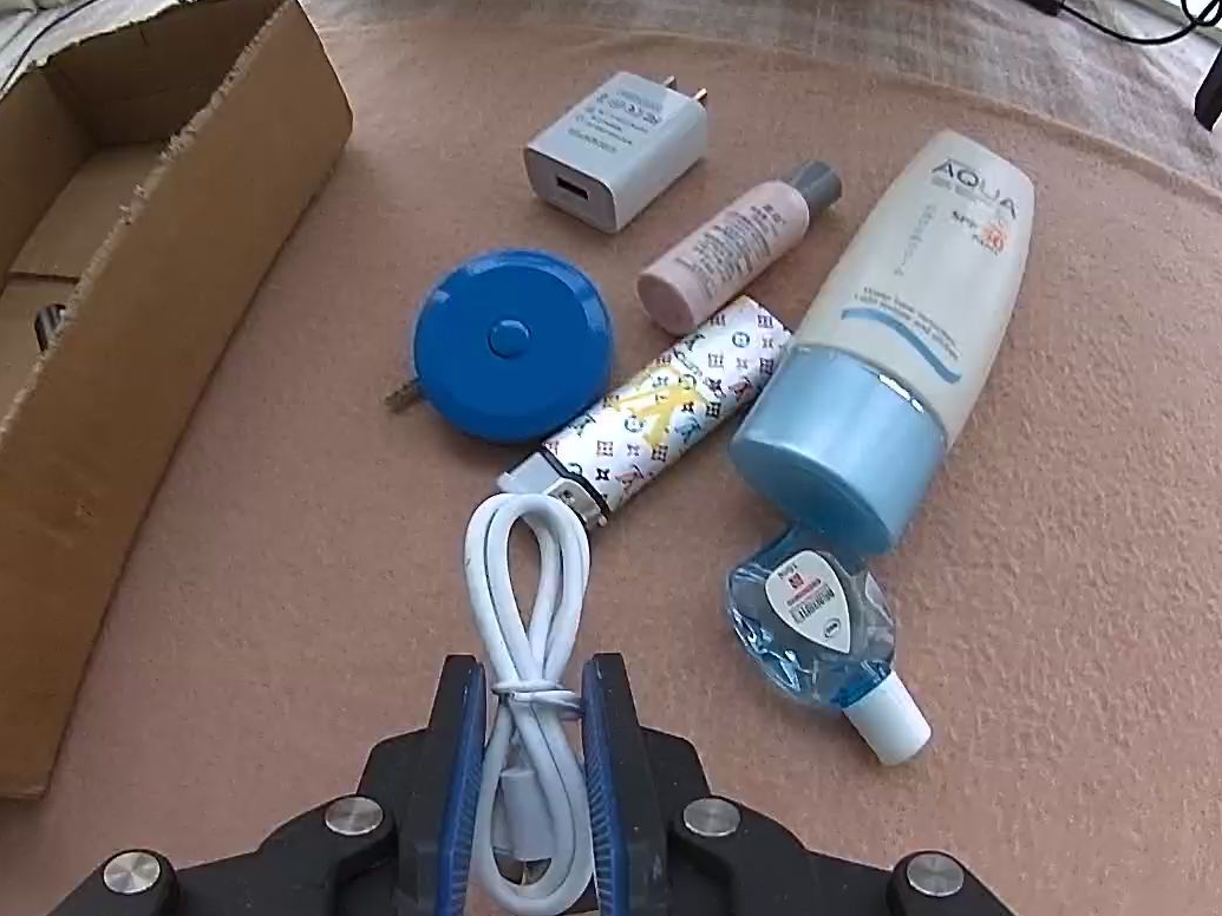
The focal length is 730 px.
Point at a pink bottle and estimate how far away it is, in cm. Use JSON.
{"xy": [734, 248], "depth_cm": 17.3}
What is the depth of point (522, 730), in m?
0.11
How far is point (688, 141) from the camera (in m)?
0.20
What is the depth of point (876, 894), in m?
0.07
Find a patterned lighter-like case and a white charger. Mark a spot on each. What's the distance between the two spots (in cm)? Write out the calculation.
Patterned lighter-like case: at (671, 405), depth: about 16.9 cm
White charger: at (616, 145), depth: about 19.1 cm
Gap across the image: about 7.8 cm
Depth gap = 19.1 - 16.9 = 2.2 cm
Total distance = sqrt(gap across the image^2 + depth gap^2) = sqrt(7.8^2 + 2.2^2) = 8.1 cm
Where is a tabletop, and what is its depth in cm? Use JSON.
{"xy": [1118, 731], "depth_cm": 12.7}
